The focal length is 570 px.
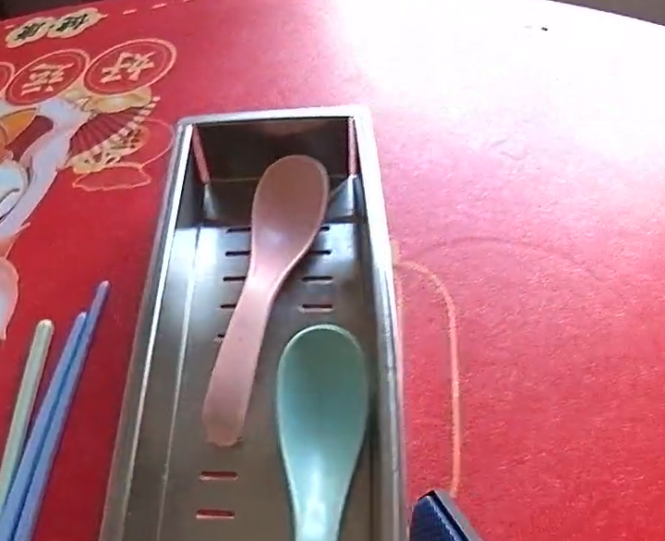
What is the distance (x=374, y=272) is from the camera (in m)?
0.22

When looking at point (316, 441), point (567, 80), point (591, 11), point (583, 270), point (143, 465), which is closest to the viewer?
point (143, 465)

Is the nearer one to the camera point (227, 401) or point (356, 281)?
point (227, 401)

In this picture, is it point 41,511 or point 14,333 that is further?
point 14,333

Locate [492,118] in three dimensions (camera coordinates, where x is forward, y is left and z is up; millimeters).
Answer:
(354, -107, 99)

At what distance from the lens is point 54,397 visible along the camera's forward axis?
0.22 metres

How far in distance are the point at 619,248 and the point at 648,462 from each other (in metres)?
0.12

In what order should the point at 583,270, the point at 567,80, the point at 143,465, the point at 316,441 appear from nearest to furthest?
the point at 143,465
the point at 316,441
the point at 583,270
the point at 567,80

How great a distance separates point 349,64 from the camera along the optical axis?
0.39m

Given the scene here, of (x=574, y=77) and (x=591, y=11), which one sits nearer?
(x=574, y=77)

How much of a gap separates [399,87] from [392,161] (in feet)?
0.26

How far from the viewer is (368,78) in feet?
1.25

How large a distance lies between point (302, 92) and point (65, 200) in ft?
0.55

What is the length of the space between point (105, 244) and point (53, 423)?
106mm

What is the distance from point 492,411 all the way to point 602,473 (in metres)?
0.06

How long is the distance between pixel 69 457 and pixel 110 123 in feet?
0.76

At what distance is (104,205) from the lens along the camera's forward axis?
0.31 m

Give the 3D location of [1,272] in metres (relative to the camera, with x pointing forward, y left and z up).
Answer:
(0.277, 0.180, 0.003)

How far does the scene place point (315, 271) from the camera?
10.75 inches

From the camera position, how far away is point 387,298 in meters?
0.21

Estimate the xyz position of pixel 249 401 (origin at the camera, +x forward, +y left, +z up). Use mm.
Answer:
(230, 34, -54)

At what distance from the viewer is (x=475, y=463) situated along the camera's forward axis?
21.6 cm

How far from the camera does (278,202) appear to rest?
0.28 m
